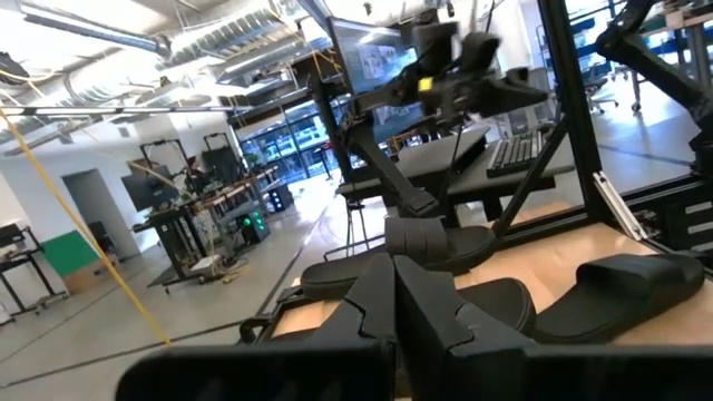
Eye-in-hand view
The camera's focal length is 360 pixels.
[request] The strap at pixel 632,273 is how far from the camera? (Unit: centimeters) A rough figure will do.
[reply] Around 46 centimeters
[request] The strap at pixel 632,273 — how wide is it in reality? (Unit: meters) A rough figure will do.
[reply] Around 0.06 meters
